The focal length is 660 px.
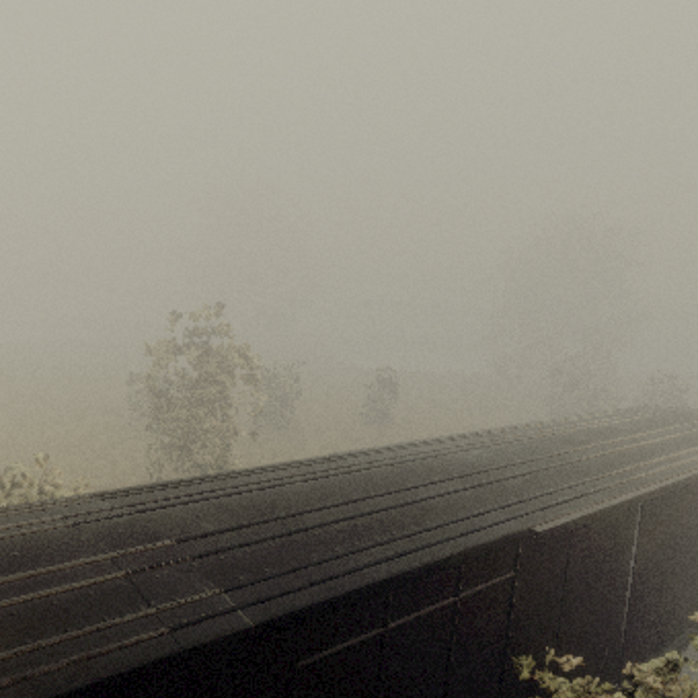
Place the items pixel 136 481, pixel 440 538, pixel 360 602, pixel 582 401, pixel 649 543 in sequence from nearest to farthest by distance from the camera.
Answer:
pixel 360 602 < pixel 440 538 < pixel 649 543 < pixel 136 481 < pixel 582 401

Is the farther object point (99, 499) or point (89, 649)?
point (99, 499)

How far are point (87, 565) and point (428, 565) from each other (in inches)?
147

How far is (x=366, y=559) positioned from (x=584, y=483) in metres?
5.47

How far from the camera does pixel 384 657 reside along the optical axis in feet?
24.1

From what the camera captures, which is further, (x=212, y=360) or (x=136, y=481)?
(x=136, y=481)

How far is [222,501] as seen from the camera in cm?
791

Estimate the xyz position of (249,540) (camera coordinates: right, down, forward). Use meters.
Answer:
(-1.08, 2.02, 6.98)

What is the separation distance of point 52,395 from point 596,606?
31193 millimetres

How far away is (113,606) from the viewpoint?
543cm

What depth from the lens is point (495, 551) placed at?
8.77m

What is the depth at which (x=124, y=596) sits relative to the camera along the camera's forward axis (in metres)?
5.59

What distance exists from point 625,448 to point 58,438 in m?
22.1

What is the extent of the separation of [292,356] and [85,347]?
19.2 m

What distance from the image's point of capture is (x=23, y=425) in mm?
27592

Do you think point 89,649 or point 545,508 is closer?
point 89,649

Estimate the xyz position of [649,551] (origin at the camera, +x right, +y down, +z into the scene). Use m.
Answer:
(5.12, 3.51, 12.91)

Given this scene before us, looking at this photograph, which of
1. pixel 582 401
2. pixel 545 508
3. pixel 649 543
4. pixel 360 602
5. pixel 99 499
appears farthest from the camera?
pixel 582 401
